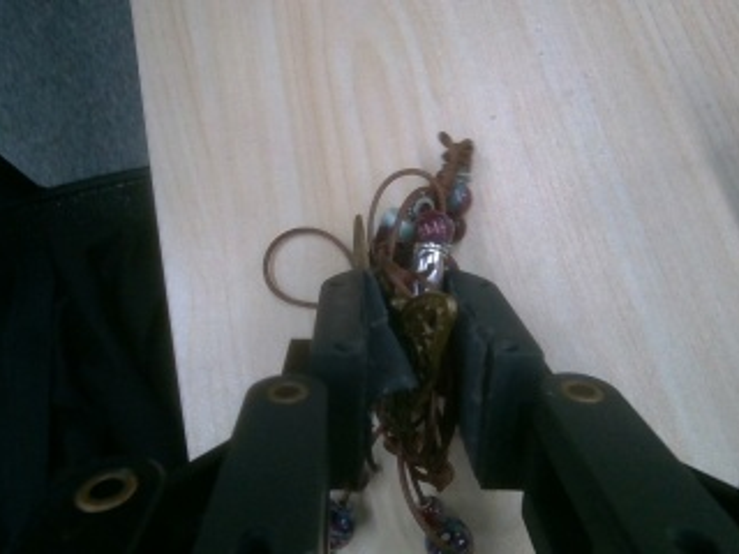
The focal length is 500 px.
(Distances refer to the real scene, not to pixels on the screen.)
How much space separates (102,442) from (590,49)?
0.234m

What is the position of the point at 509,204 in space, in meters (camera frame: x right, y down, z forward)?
(0.035, -0.018, 0.126)

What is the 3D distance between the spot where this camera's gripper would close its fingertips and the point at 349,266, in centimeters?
2.1

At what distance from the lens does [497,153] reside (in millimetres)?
129

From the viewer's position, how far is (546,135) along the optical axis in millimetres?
128

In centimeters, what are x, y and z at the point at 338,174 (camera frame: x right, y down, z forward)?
(-0.8, -2.7, 13.4)

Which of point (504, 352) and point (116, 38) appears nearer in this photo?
point (504, 352)

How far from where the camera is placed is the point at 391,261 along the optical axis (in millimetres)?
98

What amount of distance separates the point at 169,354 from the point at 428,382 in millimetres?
173

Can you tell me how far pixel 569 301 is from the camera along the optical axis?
0.391ft

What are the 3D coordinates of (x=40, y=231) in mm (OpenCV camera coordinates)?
(-201, -27, 299)

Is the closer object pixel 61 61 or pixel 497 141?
pixel 497 141

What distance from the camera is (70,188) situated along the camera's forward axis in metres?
0.348

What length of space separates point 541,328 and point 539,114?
5.5cm

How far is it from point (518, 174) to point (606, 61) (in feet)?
0.125

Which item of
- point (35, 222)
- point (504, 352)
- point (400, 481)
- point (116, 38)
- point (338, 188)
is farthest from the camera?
point (116, 38)

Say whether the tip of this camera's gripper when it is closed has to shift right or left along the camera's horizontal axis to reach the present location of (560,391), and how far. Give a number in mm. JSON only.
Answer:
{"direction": "right", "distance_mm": 20}

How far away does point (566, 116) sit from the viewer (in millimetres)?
128

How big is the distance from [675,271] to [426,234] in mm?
63

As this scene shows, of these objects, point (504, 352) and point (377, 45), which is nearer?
point (504, 352)

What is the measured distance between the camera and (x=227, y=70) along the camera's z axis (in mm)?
145

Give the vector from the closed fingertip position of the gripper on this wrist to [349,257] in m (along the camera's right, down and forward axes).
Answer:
(-0.011, -0.011, 0.016)

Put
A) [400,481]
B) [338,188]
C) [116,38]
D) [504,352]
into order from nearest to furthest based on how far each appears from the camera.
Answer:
[504,352] < [400,481] < [338,188] < [116,38]

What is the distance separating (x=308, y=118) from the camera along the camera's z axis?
138mm

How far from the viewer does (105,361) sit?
22.6cm

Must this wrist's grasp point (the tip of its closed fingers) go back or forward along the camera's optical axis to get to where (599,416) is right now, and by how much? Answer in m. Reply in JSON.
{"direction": "back", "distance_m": 0.050}
